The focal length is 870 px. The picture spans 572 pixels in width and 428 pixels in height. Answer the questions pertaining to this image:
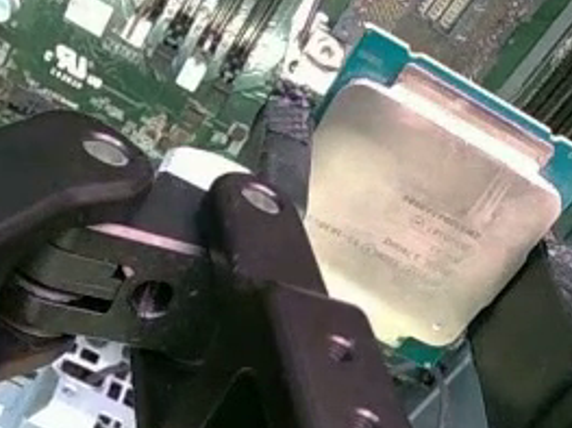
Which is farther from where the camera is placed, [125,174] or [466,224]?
[466,224]

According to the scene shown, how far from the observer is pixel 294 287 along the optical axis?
0.317ft

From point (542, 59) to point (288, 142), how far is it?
0.177 meters

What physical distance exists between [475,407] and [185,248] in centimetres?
24.2

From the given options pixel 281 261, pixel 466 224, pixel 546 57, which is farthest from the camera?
pixel 546 57

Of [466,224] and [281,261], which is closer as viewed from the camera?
[281,261]

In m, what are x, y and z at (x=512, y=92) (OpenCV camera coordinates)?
(0.076, -0.041, 0.289)

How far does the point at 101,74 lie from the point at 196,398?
0.732ft

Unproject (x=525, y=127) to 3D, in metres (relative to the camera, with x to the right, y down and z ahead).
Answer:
(0.039, -0.014, 0.141)

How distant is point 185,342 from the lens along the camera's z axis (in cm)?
10.9

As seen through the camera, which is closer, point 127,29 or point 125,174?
point 125,174

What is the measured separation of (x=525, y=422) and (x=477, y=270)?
0.029 metres

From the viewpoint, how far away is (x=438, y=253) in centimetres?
14.7

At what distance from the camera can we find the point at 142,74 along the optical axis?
0.301 m

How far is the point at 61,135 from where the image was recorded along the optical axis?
105mm

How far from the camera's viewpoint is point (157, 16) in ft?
0.936

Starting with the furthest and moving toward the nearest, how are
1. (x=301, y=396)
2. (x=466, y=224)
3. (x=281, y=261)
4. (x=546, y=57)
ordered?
(x=546, y=57) > (x=466, y=224) > (x=281, y=261) > (x=301, y=396)

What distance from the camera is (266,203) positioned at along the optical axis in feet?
0.366

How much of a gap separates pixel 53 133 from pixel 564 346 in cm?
8.0

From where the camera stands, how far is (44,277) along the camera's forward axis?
0.327 feet

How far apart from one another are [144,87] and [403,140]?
181 millimetres

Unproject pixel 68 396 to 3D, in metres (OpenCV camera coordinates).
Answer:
(-0.069, 0.059, 0.277)

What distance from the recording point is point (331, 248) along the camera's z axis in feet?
0.488
